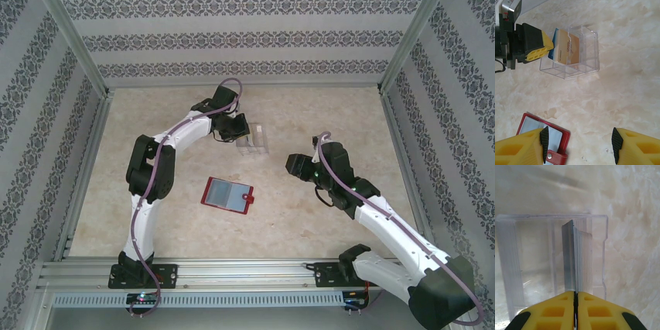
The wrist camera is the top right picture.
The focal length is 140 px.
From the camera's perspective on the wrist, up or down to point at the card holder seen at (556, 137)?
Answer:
down
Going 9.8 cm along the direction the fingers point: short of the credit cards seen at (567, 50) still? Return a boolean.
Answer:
true
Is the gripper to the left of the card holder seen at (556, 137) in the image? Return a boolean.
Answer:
false
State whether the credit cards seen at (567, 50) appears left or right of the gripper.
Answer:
left
